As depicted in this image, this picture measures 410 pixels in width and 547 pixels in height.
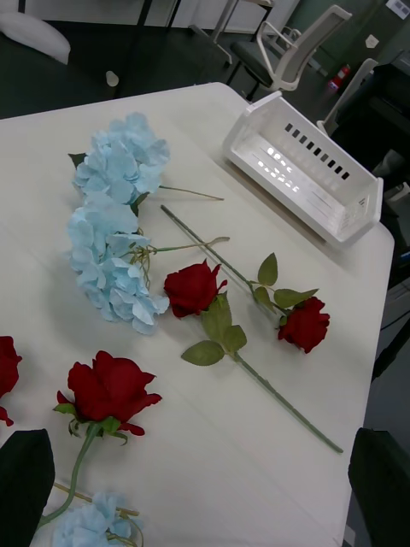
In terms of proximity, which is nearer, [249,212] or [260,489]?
[260,489]

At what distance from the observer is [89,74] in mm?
2067

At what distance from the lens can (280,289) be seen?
54.8 centimetres

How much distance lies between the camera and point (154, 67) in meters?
2.58

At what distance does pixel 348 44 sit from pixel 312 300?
5502mm

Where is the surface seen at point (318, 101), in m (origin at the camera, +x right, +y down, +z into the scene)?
(1.510, -2.268, 4.362)

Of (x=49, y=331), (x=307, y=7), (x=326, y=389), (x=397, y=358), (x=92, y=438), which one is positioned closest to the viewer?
(x=92, y=438)

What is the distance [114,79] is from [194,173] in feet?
6.12

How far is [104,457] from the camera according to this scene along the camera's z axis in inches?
12.73

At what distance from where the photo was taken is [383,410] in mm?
1609

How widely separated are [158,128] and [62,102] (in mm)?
1413

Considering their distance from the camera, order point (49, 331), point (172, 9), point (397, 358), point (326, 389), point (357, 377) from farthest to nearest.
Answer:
point (172, 9)
point (397, 358)
point (357, 377)
point (326, 389)
point (49, 331)

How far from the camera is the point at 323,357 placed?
1.822 ft

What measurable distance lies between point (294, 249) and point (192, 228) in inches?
9.54

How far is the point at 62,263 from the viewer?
41.9 centimetres

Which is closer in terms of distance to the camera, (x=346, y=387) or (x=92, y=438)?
(x=92, y=438)

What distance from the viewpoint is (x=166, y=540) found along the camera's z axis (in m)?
0.31

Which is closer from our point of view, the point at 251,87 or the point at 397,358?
the point at 397,358

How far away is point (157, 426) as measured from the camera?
1.194 feet

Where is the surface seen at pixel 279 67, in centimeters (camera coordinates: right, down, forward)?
(52.8, -142.6, 228.6)

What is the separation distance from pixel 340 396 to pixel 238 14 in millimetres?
4445

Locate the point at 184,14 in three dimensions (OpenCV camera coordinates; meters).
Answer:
(-0.175, -2.492, 3.184)

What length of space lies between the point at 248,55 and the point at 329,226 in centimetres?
208.2
